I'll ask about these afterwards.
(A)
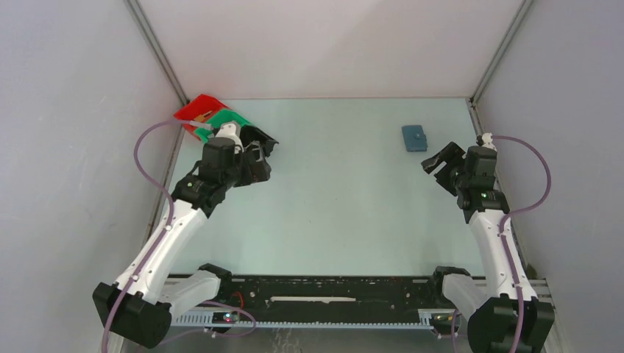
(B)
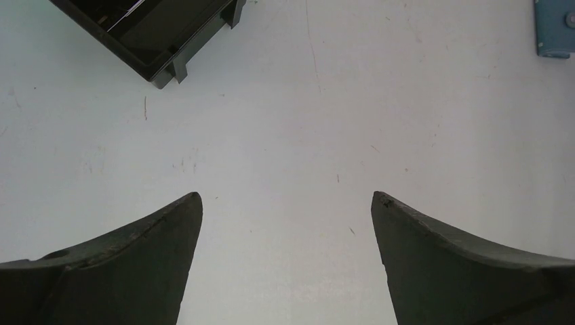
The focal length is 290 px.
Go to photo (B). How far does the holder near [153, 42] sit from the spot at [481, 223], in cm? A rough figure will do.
51 cm.
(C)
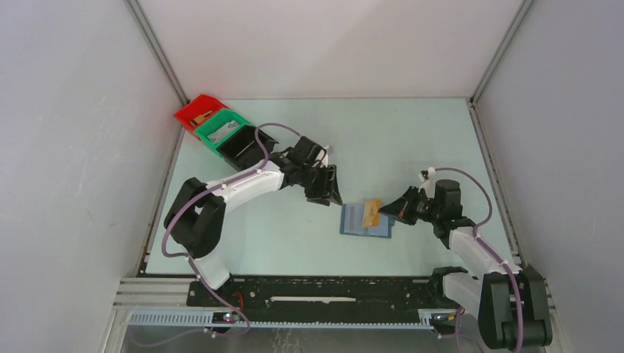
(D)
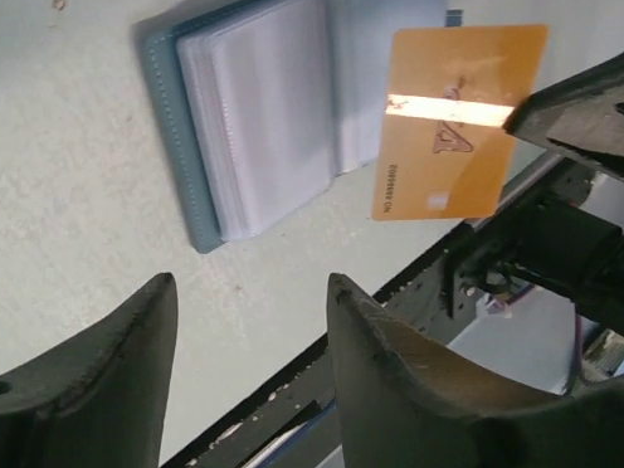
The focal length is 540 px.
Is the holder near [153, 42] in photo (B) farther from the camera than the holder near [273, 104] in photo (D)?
Yes.
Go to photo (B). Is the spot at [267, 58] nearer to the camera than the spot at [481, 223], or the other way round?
The spot at [267, 58].
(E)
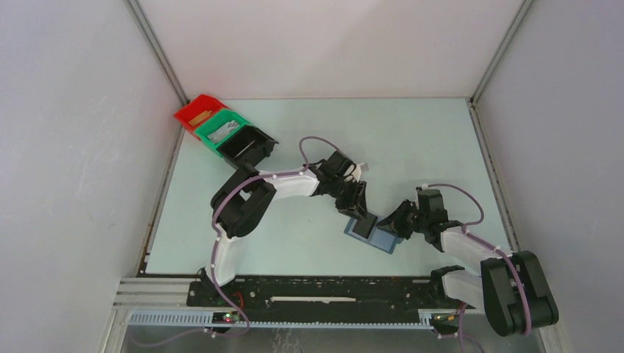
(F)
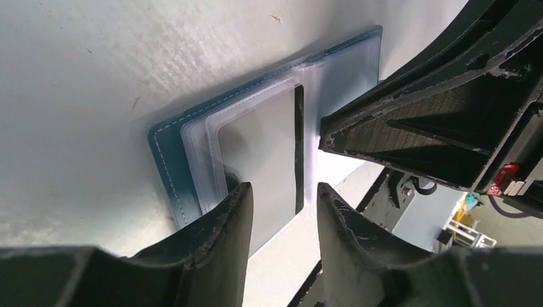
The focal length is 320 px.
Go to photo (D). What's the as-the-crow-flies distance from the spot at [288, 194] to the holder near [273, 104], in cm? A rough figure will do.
5 cm.
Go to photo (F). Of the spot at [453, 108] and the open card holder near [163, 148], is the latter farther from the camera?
No.
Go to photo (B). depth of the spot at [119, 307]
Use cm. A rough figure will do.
8 cm.
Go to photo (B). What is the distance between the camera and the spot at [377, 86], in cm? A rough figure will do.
40 cm.
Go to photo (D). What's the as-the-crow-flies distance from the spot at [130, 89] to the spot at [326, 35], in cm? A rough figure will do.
9 cm.
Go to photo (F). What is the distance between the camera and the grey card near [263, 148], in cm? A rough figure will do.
17 cm.
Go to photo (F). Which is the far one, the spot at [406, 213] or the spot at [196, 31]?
The spot at [406, 213].
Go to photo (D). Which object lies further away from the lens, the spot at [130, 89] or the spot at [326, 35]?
The spot at [326, 35].
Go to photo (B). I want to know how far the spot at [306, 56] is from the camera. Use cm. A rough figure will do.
37 cm.
